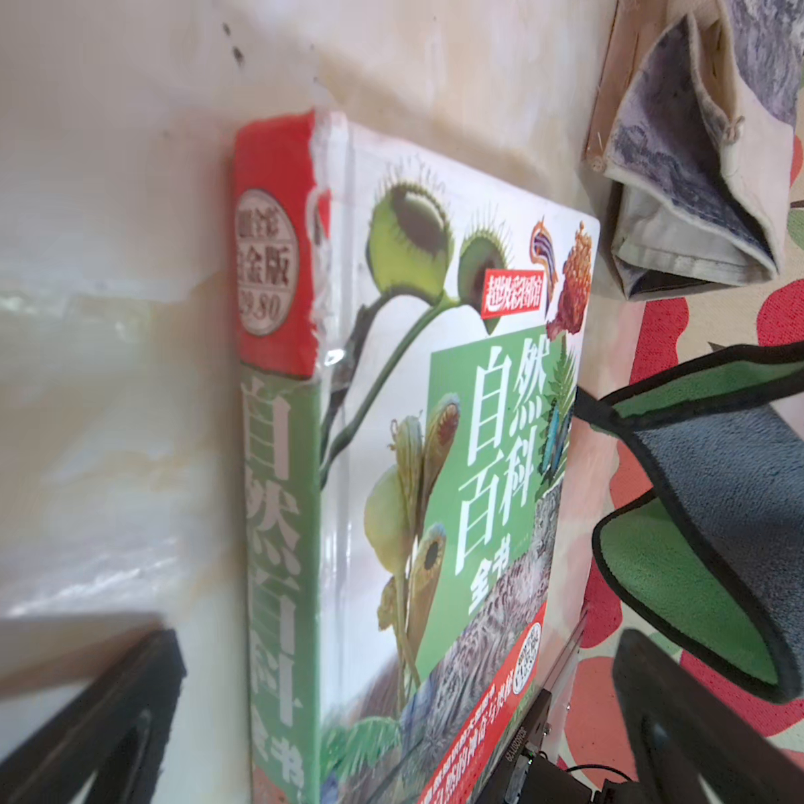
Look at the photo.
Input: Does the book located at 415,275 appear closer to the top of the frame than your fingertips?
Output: Yes.
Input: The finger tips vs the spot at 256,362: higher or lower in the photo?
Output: Lower.
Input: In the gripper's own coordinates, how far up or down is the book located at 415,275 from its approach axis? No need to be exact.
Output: Up by 7 cm.
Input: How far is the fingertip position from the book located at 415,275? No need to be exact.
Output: 7 cm.
